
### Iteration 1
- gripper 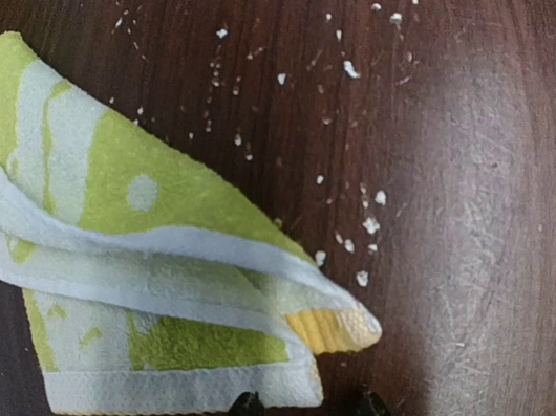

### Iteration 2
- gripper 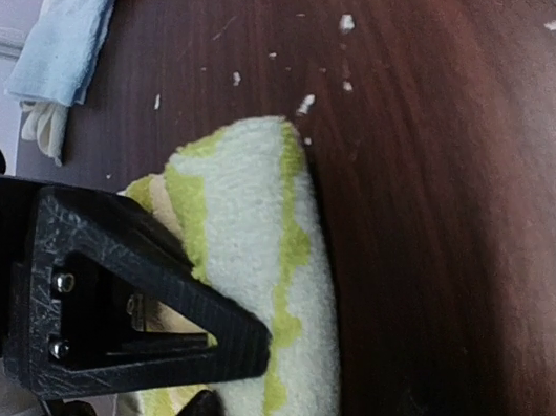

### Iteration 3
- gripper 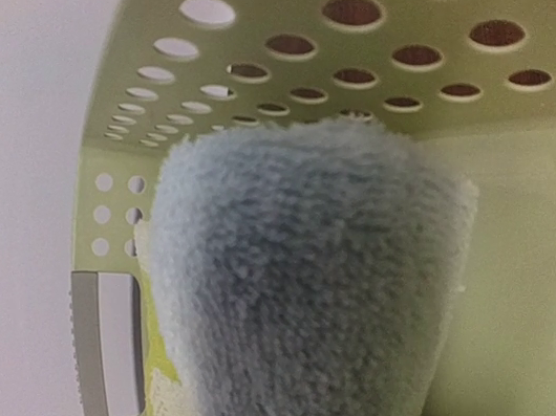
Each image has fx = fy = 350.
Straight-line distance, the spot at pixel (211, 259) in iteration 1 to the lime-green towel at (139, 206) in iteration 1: 2.7 cm.
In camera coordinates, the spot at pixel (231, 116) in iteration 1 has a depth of 10.7 cm.
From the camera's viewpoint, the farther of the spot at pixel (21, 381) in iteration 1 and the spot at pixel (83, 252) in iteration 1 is the spot at pixel (21, 381) in iteration 1.
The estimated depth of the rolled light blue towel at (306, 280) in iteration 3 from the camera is 6.2 cm.
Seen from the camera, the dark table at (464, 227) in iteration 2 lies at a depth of 8.4 cm.
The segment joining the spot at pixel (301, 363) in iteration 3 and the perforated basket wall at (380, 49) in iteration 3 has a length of 5.7 cm.
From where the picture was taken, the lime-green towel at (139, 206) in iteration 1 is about 9.3 cm away.
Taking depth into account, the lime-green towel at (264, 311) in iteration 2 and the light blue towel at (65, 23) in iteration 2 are 33.3 cm apart.
